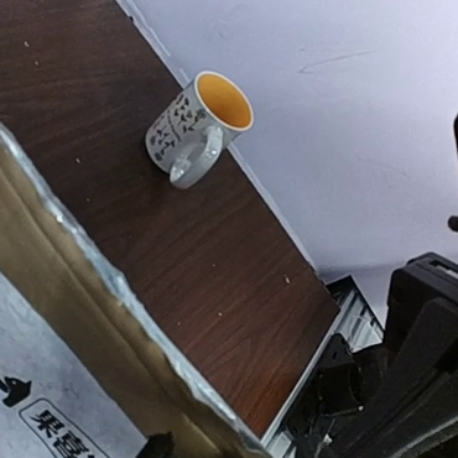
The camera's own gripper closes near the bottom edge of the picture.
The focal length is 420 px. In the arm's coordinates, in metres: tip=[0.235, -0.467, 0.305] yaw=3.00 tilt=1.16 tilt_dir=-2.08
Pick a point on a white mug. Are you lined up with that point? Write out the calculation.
White mug: pixel (176, 139)
Spot straight below the gripper: (213, 456)
Gap right in the picture ≈ 0.088 m, after correcting for the viewing angle (in raw pixels, the point is left of the landing spot)
Gap up in the picture ≈ 0.361 m
Picture right, in the arm's axes = (cos(yaw), sin(yaw)) = (cos(3.00), sin(3.00)) = (-0.990, 0.141)
Picture up, in the arm's axes = (-sin(yaw), cos(yaw)) = (-0.141, -0.990)
Move = gap right × picture right + gap up × picture up = 0.088 × (-0.990, 0.141) + 0.361 × (-0.141, -0.990) = (-0.138, -0.345) m
Goal = tip + move = (0.235, -0.467) + (-0.138, -0.345) = (0.097, -0.812) m
Distance to move = √((-0.138)² + (-0.345)²) = 0.372 m
Lined up (within 0.02 m)? 0.372 ≥ 0.02, so no
